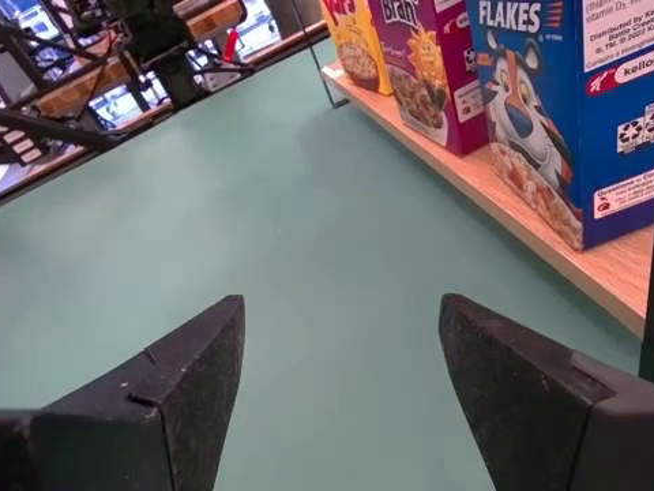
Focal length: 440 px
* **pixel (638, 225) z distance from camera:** 7.2 inches
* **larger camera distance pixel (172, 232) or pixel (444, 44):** pixel (172, 232)
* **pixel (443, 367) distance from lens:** 8.7 inches
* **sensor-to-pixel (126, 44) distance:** 23.0 inches
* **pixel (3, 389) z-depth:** 13.3 inches
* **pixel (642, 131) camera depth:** 6.2 inches
